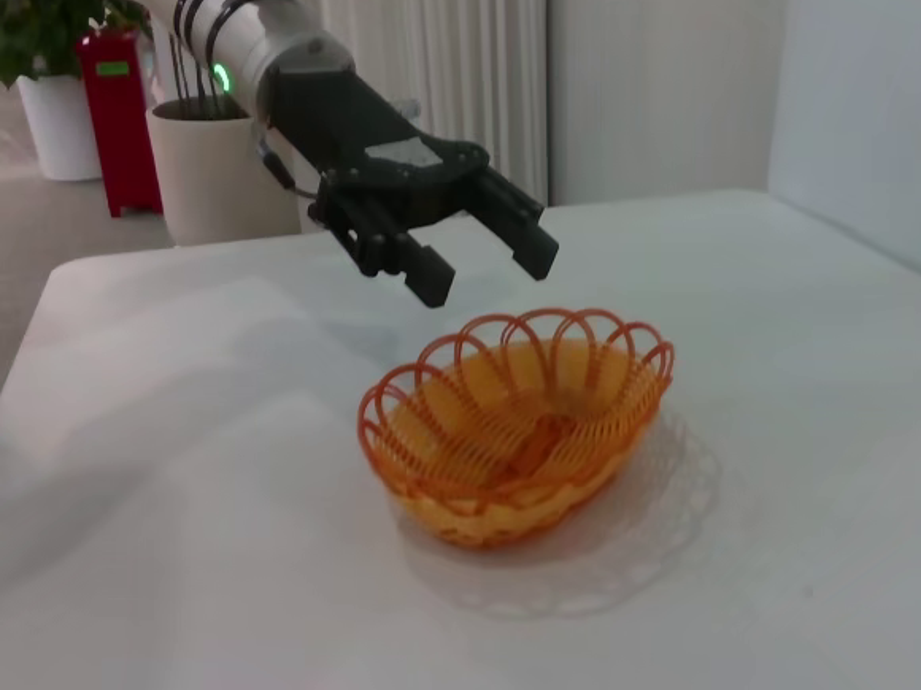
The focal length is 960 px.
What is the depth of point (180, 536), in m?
0.41
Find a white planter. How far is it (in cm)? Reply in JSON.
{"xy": [54, 102], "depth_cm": 310.8}
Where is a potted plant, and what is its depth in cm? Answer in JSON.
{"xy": [51, 3], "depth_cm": 290.4}
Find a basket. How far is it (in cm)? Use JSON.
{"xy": [493, 435], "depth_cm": 43.8}
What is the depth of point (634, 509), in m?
0.42
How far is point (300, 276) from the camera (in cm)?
68.8
